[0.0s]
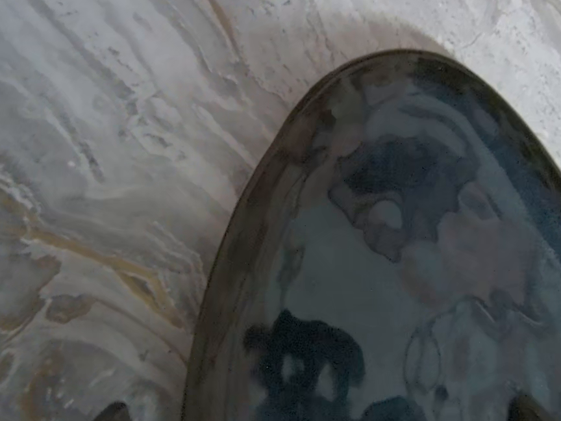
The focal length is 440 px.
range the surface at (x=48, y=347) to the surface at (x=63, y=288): 1.3 centimetres.
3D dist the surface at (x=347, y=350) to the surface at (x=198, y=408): 4.4 centimetres.
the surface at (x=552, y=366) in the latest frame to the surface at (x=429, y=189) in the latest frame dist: 7.9 centimetres.
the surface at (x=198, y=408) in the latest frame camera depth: 11.2 centimetres.
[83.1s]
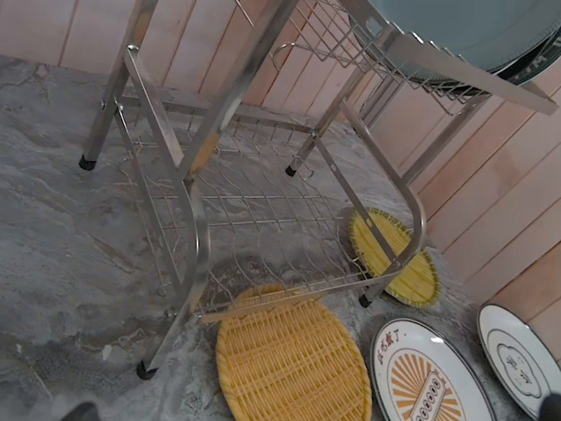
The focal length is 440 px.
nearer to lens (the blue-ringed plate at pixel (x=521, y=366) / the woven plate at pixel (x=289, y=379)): The woven plate.
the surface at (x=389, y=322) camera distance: 57.0 centimetres.
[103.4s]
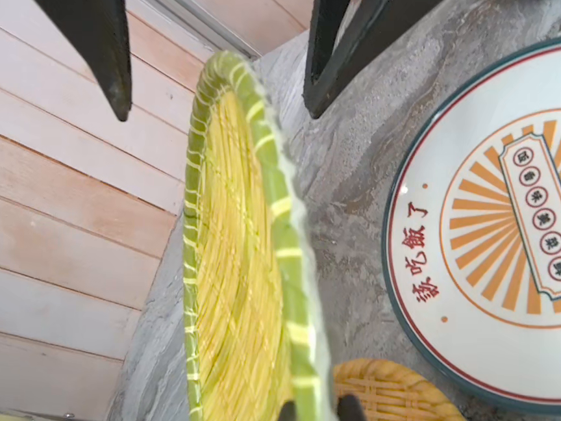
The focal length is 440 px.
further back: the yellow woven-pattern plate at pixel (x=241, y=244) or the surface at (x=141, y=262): The surface at (x=141, y=262).
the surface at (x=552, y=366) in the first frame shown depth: 15.6 centimetres.
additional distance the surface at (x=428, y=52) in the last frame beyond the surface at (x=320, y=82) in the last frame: 19.7 centimetres.
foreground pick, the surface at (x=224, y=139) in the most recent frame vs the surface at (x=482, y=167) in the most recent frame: The surface at (x=224, y=139) in the most recent frame.
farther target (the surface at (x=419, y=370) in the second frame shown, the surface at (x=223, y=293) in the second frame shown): The surface at (x=419, y=370) in the second frame shown.
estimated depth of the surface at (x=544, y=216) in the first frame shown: 15.7 centimetres.
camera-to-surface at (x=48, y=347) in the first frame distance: 11.7 centimetres.
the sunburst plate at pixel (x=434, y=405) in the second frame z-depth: 53.8 centimetres.
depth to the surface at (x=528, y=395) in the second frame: 65.8 centimetres.
